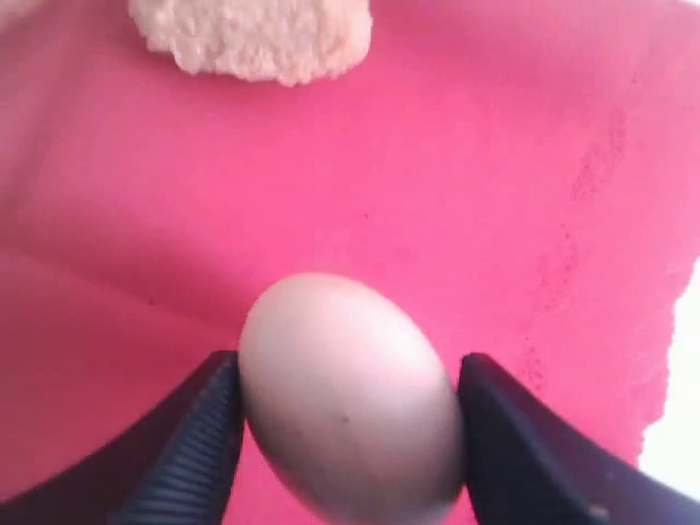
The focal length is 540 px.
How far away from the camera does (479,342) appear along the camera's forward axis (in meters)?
0.159

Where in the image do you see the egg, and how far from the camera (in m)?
[350,399], 0.094 m

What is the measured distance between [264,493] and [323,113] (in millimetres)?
113

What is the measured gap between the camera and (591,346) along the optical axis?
0.159 meters

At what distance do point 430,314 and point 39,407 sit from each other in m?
0.116

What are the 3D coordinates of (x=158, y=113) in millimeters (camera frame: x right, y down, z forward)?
(-59, -40, 169)

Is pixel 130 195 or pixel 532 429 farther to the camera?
pixel 130 195

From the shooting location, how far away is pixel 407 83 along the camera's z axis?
6.59 inches

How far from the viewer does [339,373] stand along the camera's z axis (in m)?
0.096

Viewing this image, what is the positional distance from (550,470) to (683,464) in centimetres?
11.5

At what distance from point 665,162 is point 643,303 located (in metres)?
0.043

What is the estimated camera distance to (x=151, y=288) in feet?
0.530

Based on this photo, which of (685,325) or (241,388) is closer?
(241,388)

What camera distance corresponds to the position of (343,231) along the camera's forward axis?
164 mm

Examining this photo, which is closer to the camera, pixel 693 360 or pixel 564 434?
pixel 564 434

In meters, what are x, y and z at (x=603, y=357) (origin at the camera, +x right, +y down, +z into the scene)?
(0.075, 0.034, 0.159)

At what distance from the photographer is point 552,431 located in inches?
3.32

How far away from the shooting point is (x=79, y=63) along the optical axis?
0.559 ft
